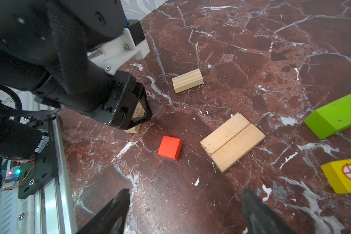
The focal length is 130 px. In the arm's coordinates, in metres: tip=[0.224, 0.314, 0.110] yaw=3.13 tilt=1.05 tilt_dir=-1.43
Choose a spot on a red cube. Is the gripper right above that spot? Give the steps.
Red cube: at (170, 148)
Where the gripper would land: (202, 201)
Error right in the picture ≈ -0.042 m
Error up in the picture ≈ 0.068 m
Picture right, in the arm's axes = (cos(yaw), sin(yaw)) = (cos(3.13), sin(3.13)) = (-1.000, 0.012)
Picture up, in the arm's axes = (-sin(yaw), cos(yaw)) = (-0.012, -1.000)
Move = error right × picture right + error up × picture up = -0.042 × (-1.000, 0.012) + 0.068 × (-0.012, -1.000) = (0.041, -0.069) m
Target = tip + move = (0.224, 0.314) + (0.041, -0.069) = (0.265, 0.245) m
Distance to move = √(0.041² + (-0.069)²) = 0.080 m
Lined up (within 0.02 m)? 0.080 ≥ 0.02, so no
